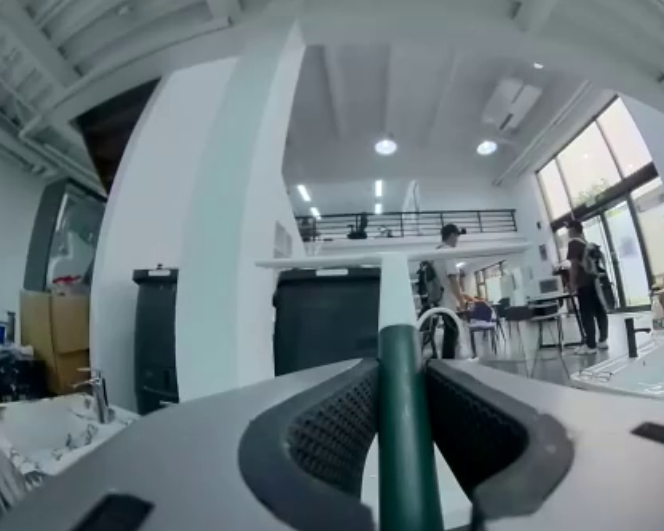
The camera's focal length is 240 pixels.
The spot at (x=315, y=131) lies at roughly 607 centimetres from the camera.
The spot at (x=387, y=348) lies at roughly 11 centimetres from the camera.
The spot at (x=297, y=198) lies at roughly 686 centimetres from the camera.
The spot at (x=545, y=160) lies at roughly 448 centimetres from the camera.
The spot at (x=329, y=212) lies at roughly 687 centimetres from the camera.
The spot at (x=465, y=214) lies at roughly 600 centimetres from the camera.
